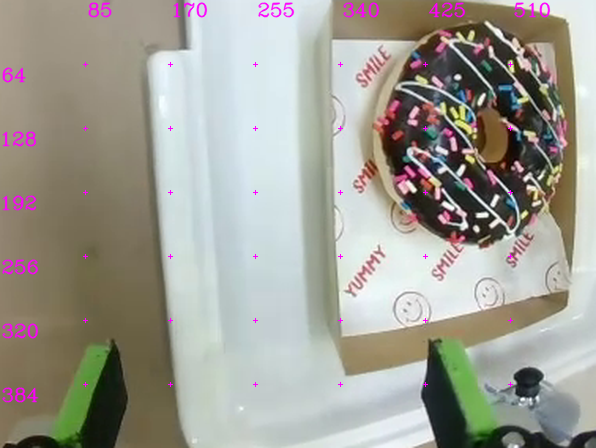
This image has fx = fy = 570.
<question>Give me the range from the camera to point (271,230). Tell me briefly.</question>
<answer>I'd estimate 0.217m.</answer>
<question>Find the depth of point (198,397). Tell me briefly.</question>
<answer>The depth is 0.208m.</answer>
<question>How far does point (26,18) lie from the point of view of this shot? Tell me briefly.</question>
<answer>It's 0.185m away.</answer>
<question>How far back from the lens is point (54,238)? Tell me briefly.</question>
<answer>Its depth is about 0.202m.</answer>
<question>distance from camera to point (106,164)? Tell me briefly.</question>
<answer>That's 0.203m.</answer>
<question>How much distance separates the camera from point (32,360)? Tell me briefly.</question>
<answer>About 0.206m.</answer>
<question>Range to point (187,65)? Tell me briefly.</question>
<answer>It's roughly 0.190m from the lens.</answer>
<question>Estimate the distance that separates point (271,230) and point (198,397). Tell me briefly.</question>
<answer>Approximately 0.069m.</answer>
